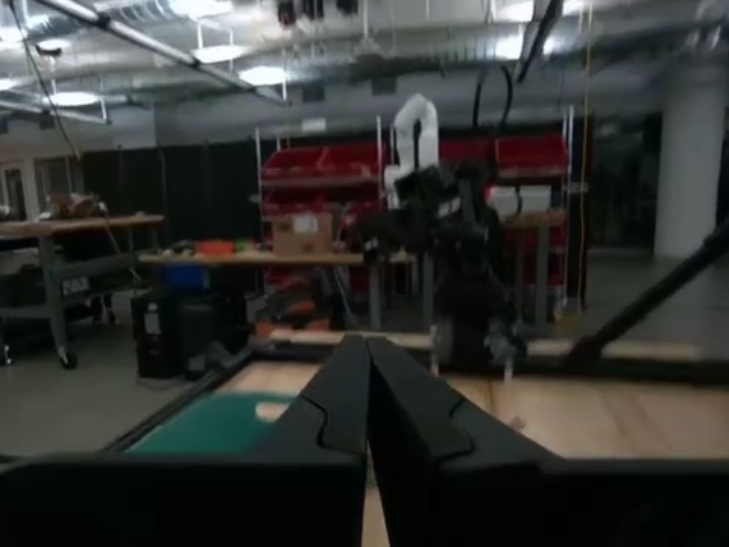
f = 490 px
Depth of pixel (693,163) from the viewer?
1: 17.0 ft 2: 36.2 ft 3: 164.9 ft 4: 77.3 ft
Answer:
1
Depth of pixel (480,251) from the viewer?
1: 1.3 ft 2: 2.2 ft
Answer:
2
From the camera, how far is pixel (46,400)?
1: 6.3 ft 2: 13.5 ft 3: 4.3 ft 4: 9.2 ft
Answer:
4
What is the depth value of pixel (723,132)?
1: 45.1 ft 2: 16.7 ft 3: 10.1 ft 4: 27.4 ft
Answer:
2
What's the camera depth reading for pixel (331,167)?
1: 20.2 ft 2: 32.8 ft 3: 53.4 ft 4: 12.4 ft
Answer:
4
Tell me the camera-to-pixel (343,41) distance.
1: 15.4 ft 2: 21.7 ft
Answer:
1
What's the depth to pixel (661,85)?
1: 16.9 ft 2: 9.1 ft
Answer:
1
